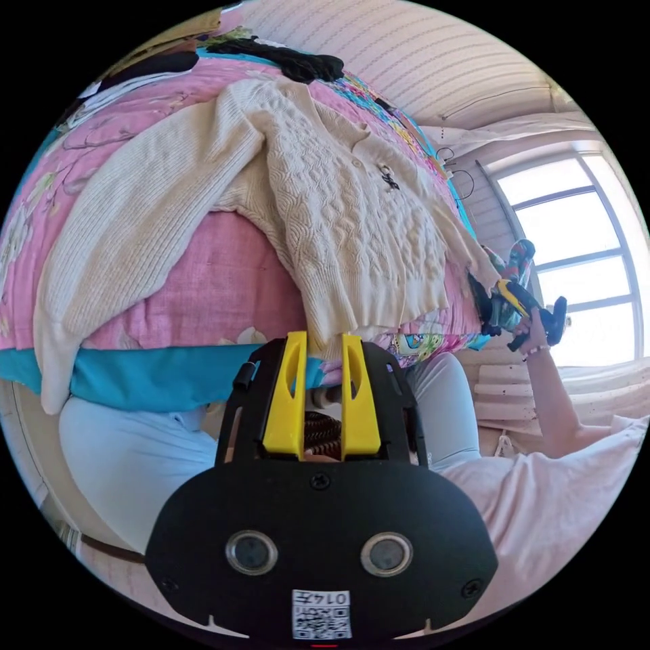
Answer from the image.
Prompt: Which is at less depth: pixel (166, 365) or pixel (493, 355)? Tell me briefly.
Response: Of pixel (166, 365) and pixel (493, 355), the one in front from the camera's view is pixel (166, 365).

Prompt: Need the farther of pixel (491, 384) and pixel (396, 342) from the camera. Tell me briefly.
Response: From the camera's viewpoint, the farther of pixel (491, 384) and pixel (396, 342) is pixel (491, 384).

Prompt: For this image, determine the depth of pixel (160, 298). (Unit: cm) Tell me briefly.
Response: Pixel (160, 298) sits 13.5 centimeters from the camera.

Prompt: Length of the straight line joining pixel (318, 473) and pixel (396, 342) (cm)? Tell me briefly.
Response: The straight-line distance between pixel (318, 473) and pixel (396, 342) is 30.7 centimeters.

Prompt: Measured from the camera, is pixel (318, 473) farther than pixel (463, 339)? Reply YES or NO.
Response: NO.

